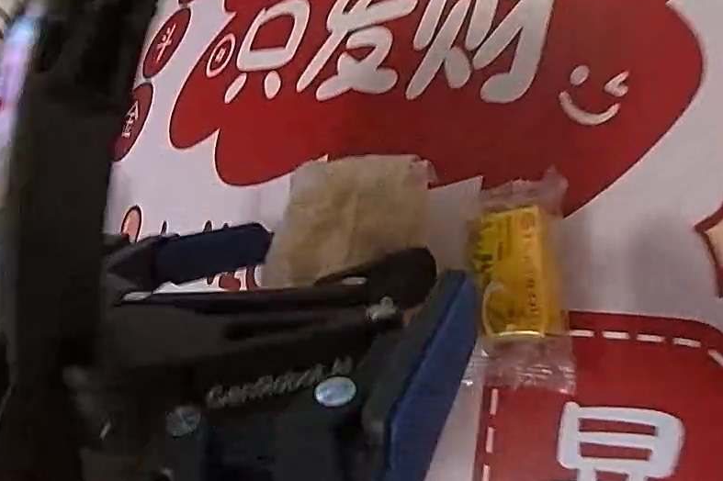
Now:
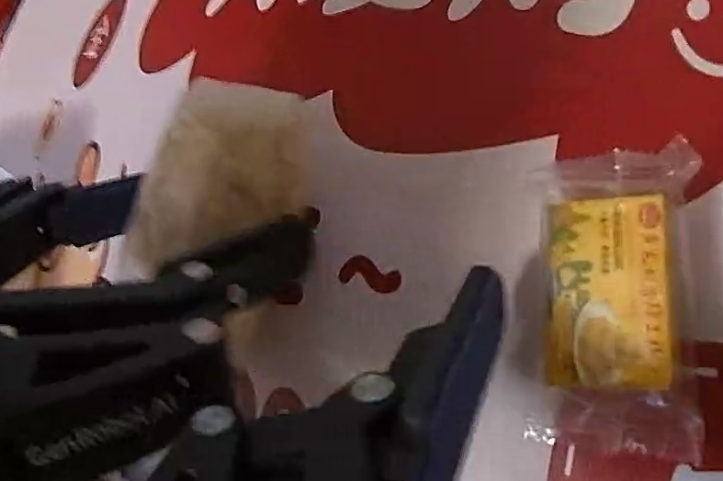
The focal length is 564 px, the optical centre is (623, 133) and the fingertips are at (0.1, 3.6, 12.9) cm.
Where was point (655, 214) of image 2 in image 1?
[531, 219]
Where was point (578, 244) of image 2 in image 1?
[483, 243]
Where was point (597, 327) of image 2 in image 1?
[496, 297]
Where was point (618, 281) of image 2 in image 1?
[508, 265]
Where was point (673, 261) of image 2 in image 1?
[550, 253]
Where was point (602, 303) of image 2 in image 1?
[499, 281]
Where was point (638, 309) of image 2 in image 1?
[522, 284]
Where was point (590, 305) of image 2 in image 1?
[492, 283]
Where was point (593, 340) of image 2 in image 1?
[494, 305]
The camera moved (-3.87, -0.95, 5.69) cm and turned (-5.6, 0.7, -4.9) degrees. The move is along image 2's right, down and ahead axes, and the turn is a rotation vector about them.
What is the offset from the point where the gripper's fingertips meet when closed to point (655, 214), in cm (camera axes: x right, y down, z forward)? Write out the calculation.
Same point in image 1: (531, 219)
Lens distortion: small
With the camera's turn undone = (531, 219) rotated by (5.6, -0.7, 4.9) degrees = (520, 155)
Shift in x = 520 − 655 = -135 px
Pixels from centre = 520 − 623 = -103 px
Depth = (focal length × move right − pixels from centre × move ahead) ÷ shift = (564 × (-3.87) − (-103) × 5.69) ÷ (-135) = (-2182.68 − (-586.07)) ÷ (-135) = -1596.61 ÷ (-135) = 11.8 cm
Right of the camera = (x − centre x) × depth ÷ focal length = (655 − 623) × 11.8 ÷ 564 = 0.7 cm
Down from the camera = (y − centre y) × depth ÷ focal length = (214 − 133) × 11.8 ÷ 564 = 1.7 cm
From the fingertips = (right, down, depth) − fingertips = (0.7, 1.7, 11.8) − (0.1, 3.6, 12.9) = (0.6, -1.9, -1.1) cm
If I closed now, would that point be between the fingertips? no
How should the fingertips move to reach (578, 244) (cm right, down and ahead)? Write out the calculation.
Same point in image 1: (483, 243)
Lens distortion: small
With the camera's turn undone = (483, 243) rotated by (5.6, -0.7, 4.9) degrees = (471, 175)
Shift in x = 471 − 578 = -107 px
Pixels from centre = 471 − 623 = -152 px
Depth = (focal length × move right − pixels from centre × move ahead) ÷ shift = (564 × (-3.87) − (-152) × 5.69) ÷ (-107) = (-2182.68 − (-864.88)) ÷ (-107) = -1317.8 ÷ (-107) = 12.3 cm
Right of the camera = (x − centre x) × depth ÷ focal length = (578 − 623) × 12.3 ÷ 564 = -1.0 cm
Down from the camera = (y − centre y) × depth ÷ focal length = (244 − 133) × 12.3 ÷ 564 = 2.4 cm
From the fingertips = (right, down, depth) − fingertips = (-1.0, 2.4, 12.3) − (0.1, 3.6, 12.9) = (-1.1, -1.2, -0.6) cm
If I closed now, would that point be between the fingertips? maybe
